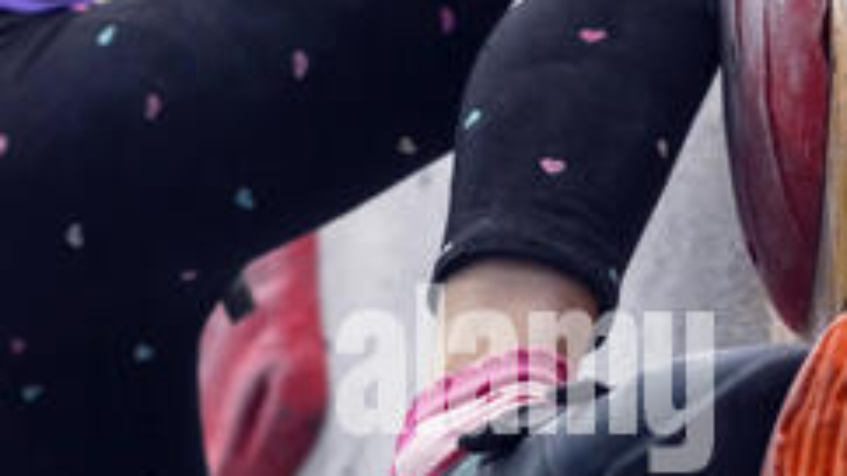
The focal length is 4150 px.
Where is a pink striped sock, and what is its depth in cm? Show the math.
Pixel: (467, 414)
Edges: (390, 474), (551, 351)
Apparent span = √((551 − 390)² + (474 − 351)²) = 203 px
True span ≈ 9.6 cm
Depth = focal length × true span ÷ apparent span = 4150 × 9.6 ÷ 203 = 196.3 cm
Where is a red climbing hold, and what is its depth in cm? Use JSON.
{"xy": [778, 57], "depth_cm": 207.7}
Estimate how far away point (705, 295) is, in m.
2.476
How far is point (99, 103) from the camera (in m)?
2.112
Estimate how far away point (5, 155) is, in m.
2.120
